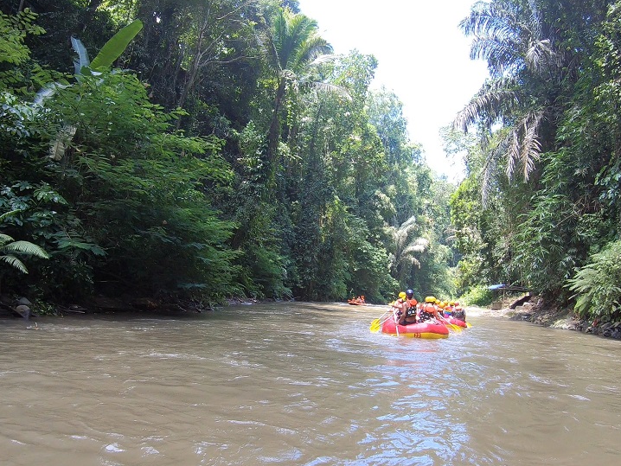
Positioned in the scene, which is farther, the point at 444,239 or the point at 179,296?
the point at 444,239

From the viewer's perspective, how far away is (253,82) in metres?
22.1

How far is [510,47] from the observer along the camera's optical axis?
19.2m

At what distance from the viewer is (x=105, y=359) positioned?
200 inches

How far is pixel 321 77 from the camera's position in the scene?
1048 inches

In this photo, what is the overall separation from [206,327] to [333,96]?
19197 mm

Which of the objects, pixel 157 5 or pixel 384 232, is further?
pixel 384 232

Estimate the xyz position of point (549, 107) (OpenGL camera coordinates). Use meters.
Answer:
(8.19, 4.28, -18.17)

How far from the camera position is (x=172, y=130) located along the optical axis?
17744 millimetres

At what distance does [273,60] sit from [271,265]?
838cm

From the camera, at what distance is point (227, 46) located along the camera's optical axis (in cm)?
2037

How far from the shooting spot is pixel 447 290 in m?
46.6

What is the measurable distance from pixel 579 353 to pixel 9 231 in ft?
32.5

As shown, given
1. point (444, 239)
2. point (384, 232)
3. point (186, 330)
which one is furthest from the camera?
point (444, 239)

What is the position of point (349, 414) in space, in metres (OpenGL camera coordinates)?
(0.30, -1.42, -3.82)

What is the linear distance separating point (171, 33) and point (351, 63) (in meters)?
14.8

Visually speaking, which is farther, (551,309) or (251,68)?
(251,68)

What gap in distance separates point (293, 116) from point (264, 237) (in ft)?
21.6

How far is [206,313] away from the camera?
40.3ft

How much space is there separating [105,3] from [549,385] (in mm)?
20135

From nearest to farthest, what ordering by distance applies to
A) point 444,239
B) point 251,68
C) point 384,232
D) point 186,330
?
point 186,330, point 251,68, point 384,232, point 444,239

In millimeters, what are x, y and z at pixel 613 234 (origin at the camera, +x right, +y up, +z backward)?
(7759, -81, -13446)

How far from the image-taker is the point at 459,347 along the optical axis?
8.73 meters
